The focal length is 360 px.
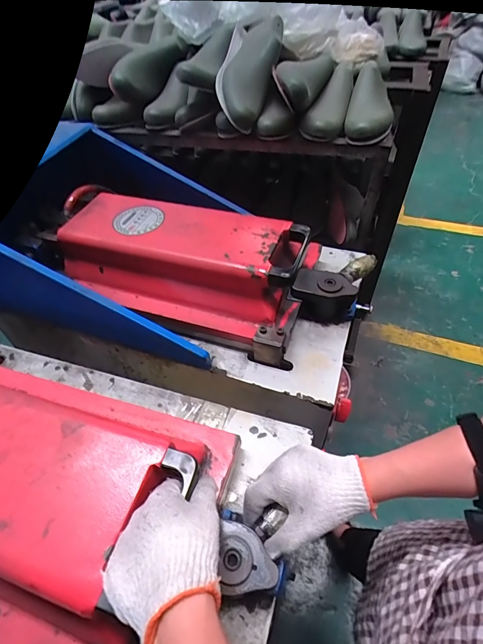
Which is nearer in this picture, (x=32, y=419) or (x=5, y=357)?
(x=32, y=419)

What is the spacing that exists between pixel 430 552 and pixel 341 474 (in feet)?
0.500

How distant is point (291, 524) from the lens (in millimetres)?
390

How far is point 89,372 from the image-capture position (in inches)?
25.10

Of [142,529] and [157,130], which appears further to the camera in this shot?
[157,130]

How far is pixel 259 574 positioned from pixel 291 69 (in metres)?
0.793

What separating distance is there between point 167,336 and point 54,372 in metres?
0.226

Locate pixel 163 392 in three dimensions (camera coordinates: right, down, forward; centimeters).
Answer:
(-12.9, 11.7, 59.9)

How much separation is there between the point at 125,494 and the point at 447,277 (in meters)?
2.159

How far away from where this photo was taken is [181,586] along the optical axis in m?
0.272

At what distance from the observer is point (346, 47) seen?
2.693ft

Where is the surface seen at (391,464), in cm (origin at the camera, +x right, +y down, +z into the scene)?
(16.2, 15.4, 39.3)

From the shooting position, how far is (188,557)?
0.294 meters

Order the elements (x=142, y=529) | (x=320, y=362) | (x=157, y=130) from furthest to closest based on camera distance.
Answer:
1. (x=157, y=130)
2. (x=320, y=362)
3. (x=142, y=529)

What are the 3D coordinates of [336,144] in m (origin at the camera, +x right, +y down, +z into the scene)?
(0.195, -0.364, 0.744)

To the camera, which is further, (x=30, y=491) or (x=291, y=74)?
(x=291, y=74)

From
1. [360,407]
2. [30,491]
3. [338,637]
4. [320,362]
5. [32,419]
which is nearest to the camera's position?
[30,491]

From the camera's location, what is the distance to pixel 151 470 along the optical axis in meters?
0.383

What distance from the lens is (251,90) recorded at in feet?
2.344

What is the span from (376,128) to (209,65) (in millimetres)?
400

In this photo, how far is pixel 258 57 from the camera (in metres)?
0.703

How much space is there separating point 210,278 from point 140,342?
0.165 meters

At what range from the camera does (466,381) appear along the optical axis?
1.594 meters
